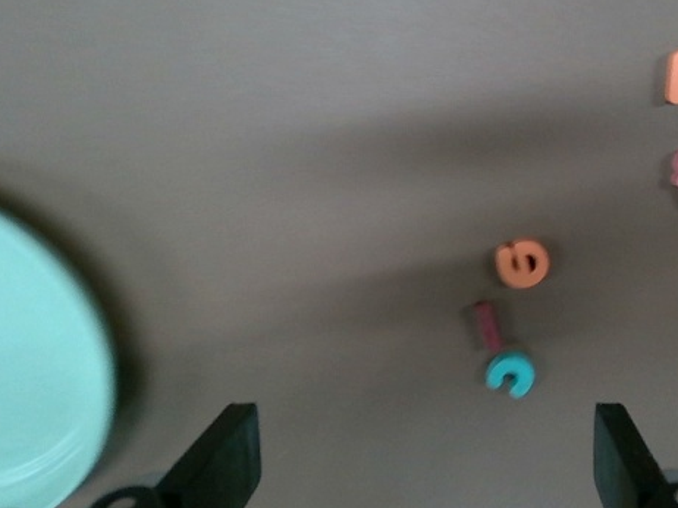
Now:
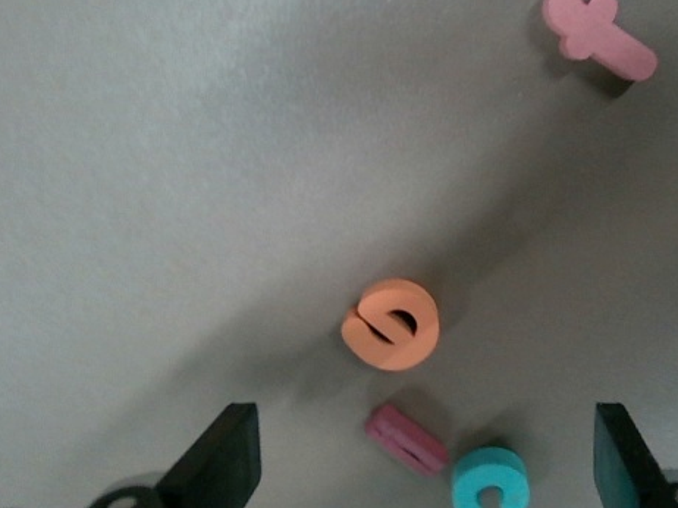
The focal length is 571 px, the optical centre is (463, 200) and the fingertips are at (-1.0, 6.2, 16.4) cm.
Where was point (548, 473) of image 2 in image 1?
[544, 379]
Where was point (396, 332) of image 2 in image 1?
[523, 266]
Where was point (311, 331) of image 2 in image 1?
[476, 249]
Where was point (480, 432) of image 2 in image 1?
[522, 342]
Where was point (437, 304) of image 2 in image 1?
[549, 264]
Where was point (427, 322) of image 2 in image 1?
[540, 270]
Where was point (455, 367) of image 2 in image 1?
[533, 300]
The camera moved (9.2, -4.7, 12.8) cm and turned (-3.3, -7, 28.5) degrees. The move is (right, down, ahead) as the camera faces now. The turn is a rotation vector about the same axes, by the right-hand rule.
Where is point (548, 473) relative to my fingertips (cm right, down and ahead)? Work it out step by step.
In image 1: (544, 379)
Lens distortion: small
With the camera's turn undone = (544, 379) rotated by (3.3, 7, -28.5) degrees = (682, 272)
Parallax in y = 272 - 473 = -201 px
Pixels from centre = 272 - 200 = 72 px
Depth = (focal length * move down - pixels from centre * move ahead) / parallax = (571 * (-4.7) - 72 * 12.8) / (-201) = (-2683.7 - 921.6) / (-201) = -3605.3 / (-201) = 17.9 cm
Right of the camera = (x - centre x) * depth / focal length = (548 - 463) * 17.9 / 571 = 2.7 cm
Down from the camera = (y - centre y) * depth / focal length = (473 - 200) * 17.9 / 571 = 8.6 cm
Offset = (right, down, depth) - fingertips = (2.7, 8.6, 17.9) - (-1.0, 6.2, 16.4) = (3.7, 2.4, 1.5) cm
Would the fingertips close on that exact spot? no
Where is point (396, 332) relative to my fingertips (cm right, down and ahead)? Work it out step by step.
In image 1: (523, 266)
Lens distortion: small
With the camera's turn undone = (523, 266) rotated by (3.3, 7, -28.5) degrees = (609, 181)
Parallax in x = 609 - 396 = 213 px
Pixels from centre = 609 - 463 = 146 px
Depth = (focal length * move right - pixels from centre * move ahead) / parallax = (571 * 9.2 - 146 * 12.8) / 213 = (5253.2 - 1868.8) / 213 = 3384.4 / 213 = 15.9 cm
Right of the camera = (x - centre x) * depth / focal length = (396 - 463) * 15.9 / 571 = -1.9 cm
Down from the camera = (y - centre y) * depth / focal length = (332 - 200) * 15.9 / 571 = 3.7 cm
Offset = (right, down, depth) - fingertips = (-1.9, 3.7, 15.9) - (-1.0, 6.2, 16.4) = (-0.9, -2.5, -0.5) cm
Would the fingertips close on that exact spot? no
